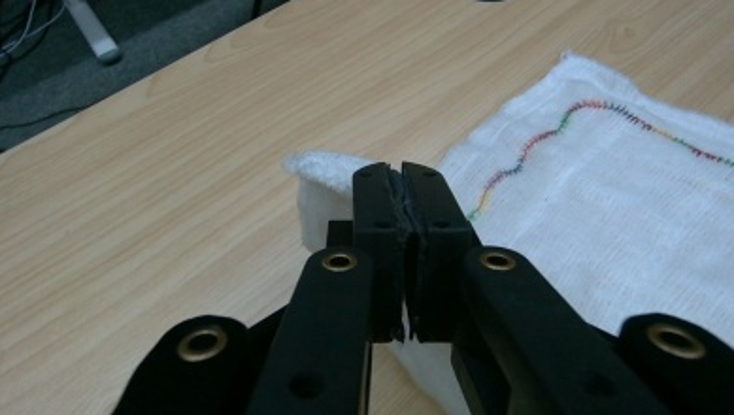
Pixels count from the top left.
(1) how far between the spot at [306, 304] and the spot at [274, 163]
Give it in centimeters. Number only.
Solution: 16.0
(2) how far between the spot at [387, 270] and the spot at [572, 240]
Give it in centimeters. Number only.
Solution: 13.2
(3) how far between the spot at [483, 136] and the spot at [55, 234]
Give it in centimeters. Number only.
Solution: 21.9
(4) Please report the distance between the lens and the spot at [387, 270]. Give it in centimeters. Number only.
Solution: 8.0
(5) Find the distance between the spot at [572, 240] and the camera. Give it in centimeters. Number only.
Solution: 18.0
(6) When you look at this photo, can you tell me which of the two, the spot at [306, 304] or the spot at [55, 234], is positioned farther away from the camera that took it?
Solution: spot at [55, 234]
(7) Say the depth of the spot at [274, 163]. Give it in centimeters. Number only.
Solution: 21.3
